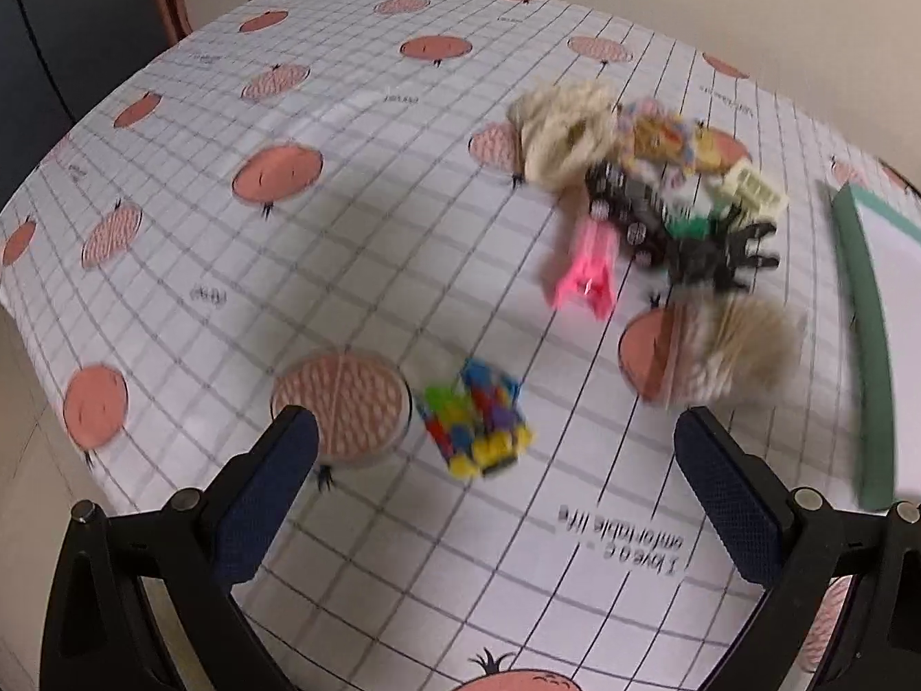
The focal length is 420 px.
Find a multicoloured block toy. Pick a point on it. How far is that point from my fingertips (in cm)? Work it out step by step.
Where the fingertips would meet: at (493, 399), depth ≈ 13.1 cm
Multicoloured block toy: at (479, 420), depth ≈ 18.1 cm
Ahead = object depth - fingertip depth = 18.1 - 13.1 = 5.0 cm
Right of the fingertips ≈ -0.6 cm
Down from the fingertips ≈ 2.3 cm
Distance = √(ahead² + right² + down²) = √(5.0² + (-0.6)² + 2.3²) = 5.5 cm
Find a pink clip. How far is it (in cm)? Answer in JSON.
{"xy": [588, 267], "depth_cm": 21.9}
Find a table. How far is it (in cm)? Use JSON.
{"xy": [373, 263], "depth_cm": 22.7}
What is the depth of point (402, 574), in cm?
14.7
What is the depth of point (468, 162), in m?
0.275
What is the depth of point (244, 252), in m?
0.225
